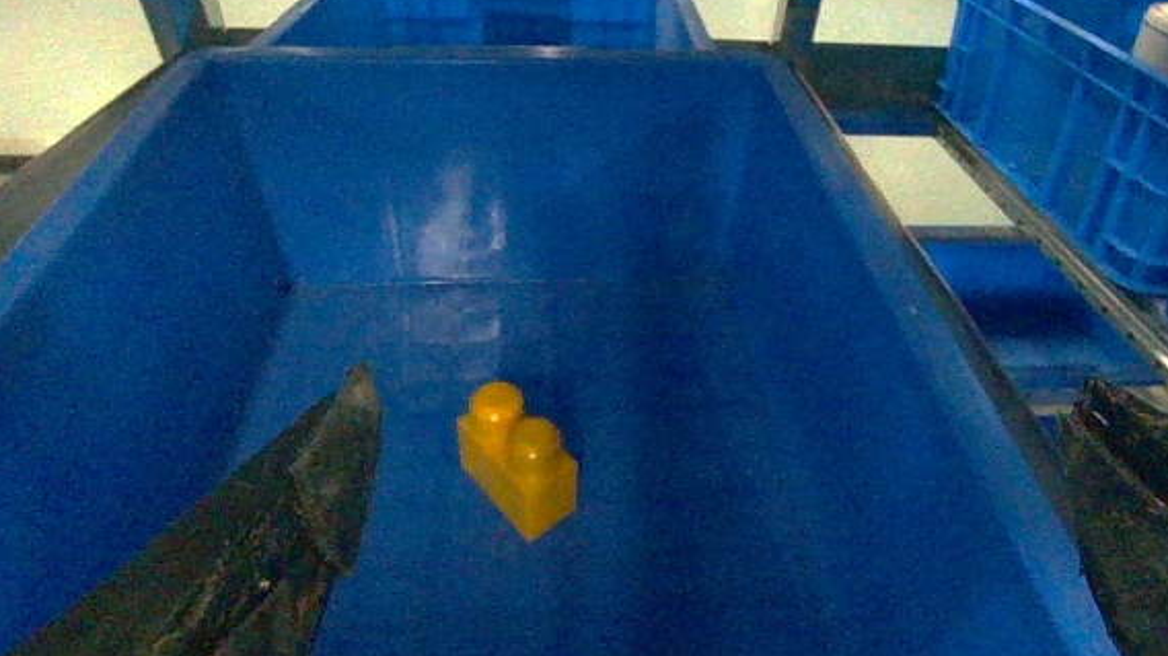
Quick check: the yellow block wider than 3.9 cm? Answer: Yes.
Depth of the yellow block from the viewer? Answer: 40.0 cm from the camera.
